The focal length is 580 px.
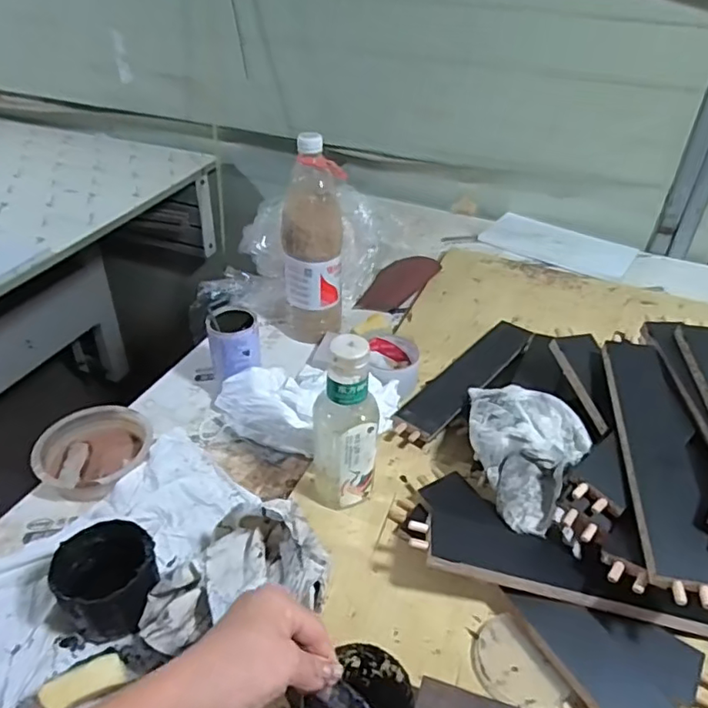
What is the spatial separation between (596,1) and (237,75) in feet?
2.554

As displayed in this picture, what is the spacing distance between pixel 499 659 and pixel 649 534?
0.557ft

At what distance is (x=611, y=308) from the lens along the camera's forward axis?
996 mm

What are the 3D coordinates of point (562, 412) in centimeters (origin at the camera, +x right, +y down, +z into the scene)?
(23.8, 6.6, 66.1)

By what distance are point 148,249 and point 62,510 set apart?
4.190 feet

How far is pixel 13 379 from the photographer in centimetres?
158.3

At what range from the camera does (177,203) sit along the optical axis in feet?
4.952

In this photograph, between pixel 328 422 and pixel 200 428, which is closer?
pixel 328 422

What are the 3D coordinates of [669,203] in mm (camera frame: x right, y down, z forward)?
(624, -298, 1146)

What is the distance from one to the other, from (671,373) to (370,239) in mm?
553

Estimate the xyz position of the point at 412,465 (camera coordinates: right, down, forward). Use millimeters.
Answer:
(71, 134, 697)

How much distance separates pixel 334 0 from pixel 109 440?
108.4 cm

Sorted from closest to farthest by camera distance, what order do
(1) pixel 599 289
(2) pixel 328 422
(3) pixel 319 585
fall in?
1. (3) pixel 319 585
2. (2) pixel 328 422
3. (1) pixel 599 289

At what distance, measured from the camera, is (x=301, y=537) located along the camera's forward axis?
56.5 centimetres

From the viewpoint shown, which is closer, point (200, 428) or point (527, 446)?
point (527, 446)

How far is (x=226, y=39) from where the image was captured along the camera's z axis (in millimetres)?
1312

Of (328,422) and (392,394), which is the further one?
(392,394)

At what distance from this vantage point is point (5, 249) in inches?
44.58

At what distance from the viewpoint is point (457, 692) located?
472mm

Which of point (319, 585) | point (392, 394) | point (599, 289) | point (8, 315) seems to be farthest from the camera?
point (8, 315)

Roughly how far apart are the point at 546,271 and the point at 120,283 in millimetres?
1287

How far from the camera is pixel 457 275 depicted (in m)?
1.051

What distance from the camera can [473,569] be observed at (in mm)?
522
